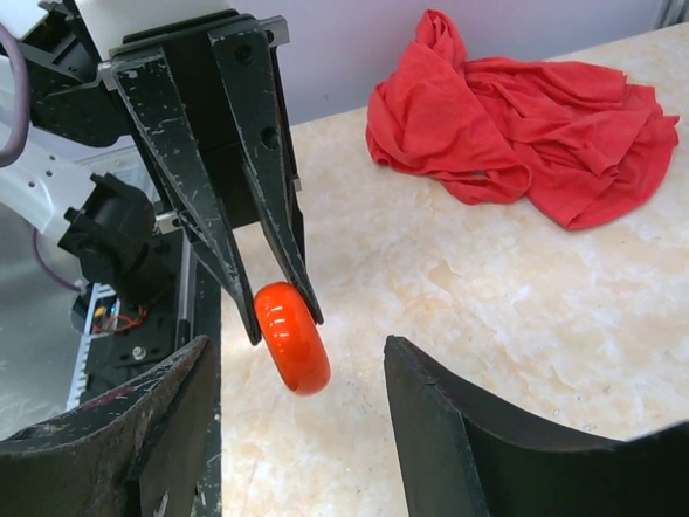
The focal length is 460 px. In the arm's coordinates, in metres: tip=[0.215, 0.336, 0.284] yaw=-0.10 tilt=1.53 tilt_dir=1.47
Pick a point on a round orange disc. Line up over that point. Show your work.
Round orange disc: at (287, 324)
Going straight down, the gripper lands at: (369, 515)
Offset right in the picture: about -0.009 m
Offset up in the picture: about 0.020 m
Picture right, in the arm's axes = (cos(yaw), sin(yaw)) = (cos(-0.10), sin(-0.10)) = (0.995, -0.100)
Picture up, in the arm's axes = (-sin(yaw), cos(yaw)) = (0.100, 0.995)
Move = offset right * picture right + offset up * picture up = -0.009 * (0.995, -0.100) + 0.020 * (0.100, 0.995) = (-0.007, 0.021) m
Target = tip + move = (0.215, 0.336) + (-0.007, 0.021) = (0.208, 0.357) m
Length of the move = sqrt((-0.007)^2 + 0.021^2) = 0.022 m
Lined up before moving (within 0.02 m)? 0.022 >= 0.02, so no
